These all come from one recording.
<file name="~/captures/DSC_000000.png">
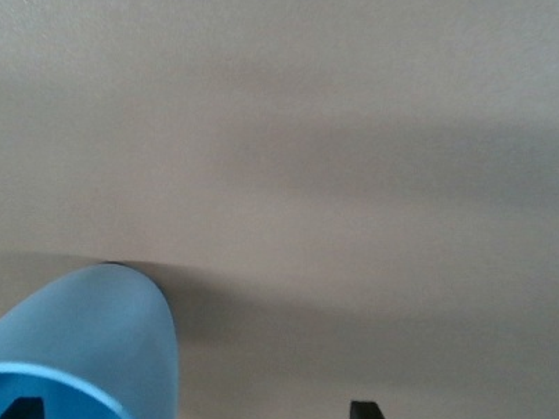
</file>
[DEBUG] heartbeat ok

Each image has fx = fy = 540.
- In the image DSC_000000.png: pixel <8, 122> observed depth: 214 mm.
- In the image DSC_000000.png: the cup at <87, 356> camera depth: 145 mm.
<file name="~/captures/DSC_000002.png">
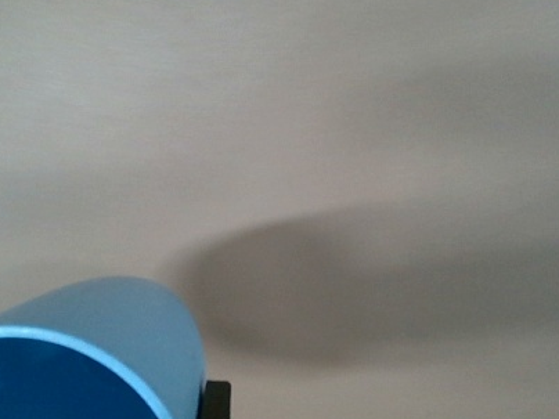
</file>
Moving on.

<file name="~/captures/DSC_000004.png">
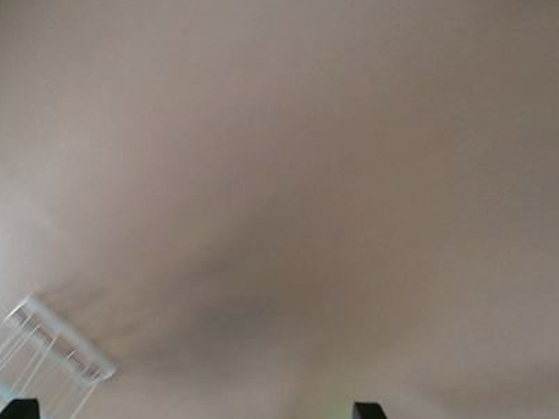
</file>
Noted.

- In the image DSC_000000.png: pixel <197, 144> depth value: 219 mm.
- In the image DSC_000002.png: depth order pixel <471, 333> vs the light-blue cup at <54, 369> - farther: Pixel <471, 333>.
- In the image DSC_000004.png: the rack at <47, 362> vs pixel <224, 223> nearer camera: Pixel <224, 223>.
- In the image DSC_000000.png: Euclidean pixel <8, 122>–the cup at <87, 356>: 119 mm.
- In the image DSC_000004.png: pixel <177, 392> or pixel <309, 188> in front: Pixel <309, 188>.
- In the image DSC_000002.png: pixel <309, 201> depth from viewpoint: 240 mm.
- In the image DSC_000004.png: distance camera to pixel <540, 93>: 464 mm.
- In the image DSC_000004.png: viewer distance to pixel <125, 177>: 700 mm.
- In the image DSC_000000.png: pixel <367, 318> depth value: 242 mm.
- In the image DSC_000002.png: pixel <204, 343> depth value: 264 mm.
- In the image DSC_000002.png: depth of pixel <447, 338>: 247 mm.
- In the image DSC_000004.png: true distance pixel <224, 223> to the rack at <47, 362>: 672 mm.
